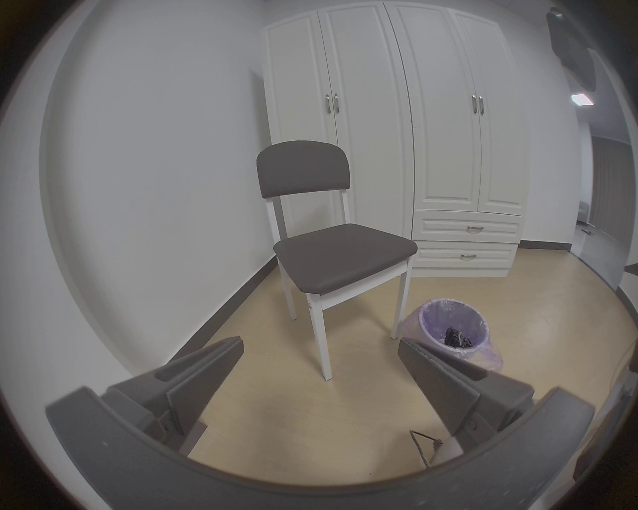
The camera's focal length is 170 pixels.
Which is nearest the camera out of the spot at pixel column 423, row 308 and the spot at pixel column 188, row 136? -> spot at pixel column 423, row 308
Need depth of the spot at pixel column 282, row 299 from the camera. (in mm) Digits only. -> 1018
Could you check which is nearer to the camera, the spot at pixel column 340, row 360 or the spot at pixel column 311, row 224? -> spot at pixel column 340, row 360
If you measured straight from the spot at pixel column 311, row 224 to the spot at pixel column 340, row 360 with a ruler, what would you get in mm? Digits only. -> 779
How far is the spot at pixel column 445, row 280 from me, looking through this camera in mm? Digits only. -> 963
Can you tell how far the spot at pixel column 331, row 204 is from the camera in mm? Digits only. -> 987
The spot at pixel column 445, row 280 and the spot at pixel column 331, row 204: distance in mm? Digits only. -> 885
